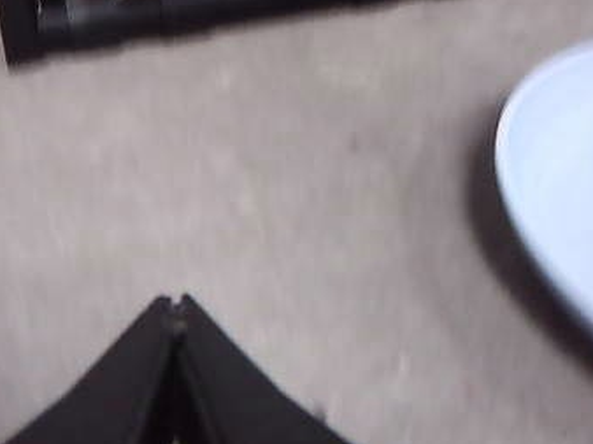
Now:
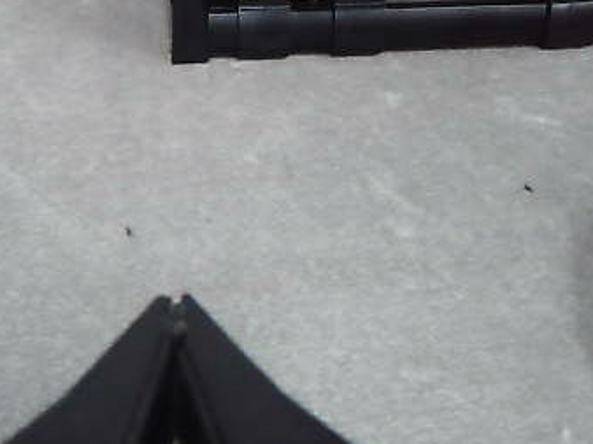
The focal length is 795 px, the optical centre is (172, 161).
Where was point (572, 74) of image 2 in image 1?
[386, 33]
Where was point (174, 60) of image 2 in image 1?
[10, 68]
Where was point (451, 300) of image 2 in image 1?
[293, 260]
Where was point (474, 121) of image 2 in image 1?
[301, 89]
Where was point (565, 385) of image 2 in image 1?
[400, 320]
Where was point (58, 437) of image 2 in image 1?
on the gripper
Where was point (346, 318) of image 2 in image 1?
[198, 293]
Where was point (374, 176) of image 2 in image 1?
[214, 154]
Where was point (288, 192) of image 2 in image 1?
[134, 181]
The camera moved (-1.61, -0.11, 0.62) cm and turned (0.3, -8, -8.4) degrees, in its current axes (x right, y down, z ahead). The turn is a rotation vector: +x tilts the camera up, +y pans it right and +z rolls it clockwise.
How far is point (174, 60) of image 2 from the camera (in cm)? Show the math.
In image 1: (10, 68)
Lens distortion: small
Corrected for the turn = (10, 68) rotated by (-0.3, 8, 8.4) degrees = (137, 60)
Disparity in x = 137 - 174 = -37 px
Pixels from centre = 137 - 172 = -35 px
Depth = (focal length * move right - pixels from centre * move ahead) / disparity = (795 * (-1.61) - (-35) * 0.62) / (-37) = (-1279.95 - (-21.7)) / (-37) = -1258.25 / (-37) = 34.0 cm
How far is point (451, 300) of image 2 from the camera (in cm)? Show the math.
In image 1: (293, 260)
Lens distortion: small
Corrected for the turn = (293, 260) rotated by (-0.3, 8, 8.4) degrees = (393, 293)
Disparity in x = 393 - 451 = -58 px
Pixels from centre = 393 - 172 = 221 px
Depth = (focal length * move right - pixels from centre * move ahead) / disparity = (795 * (-1.61) - 221 * 0.62) / (-58) = (-1279.95 - 137.02) / (-58) = -1416.97 / (-58) = 24.4 cm
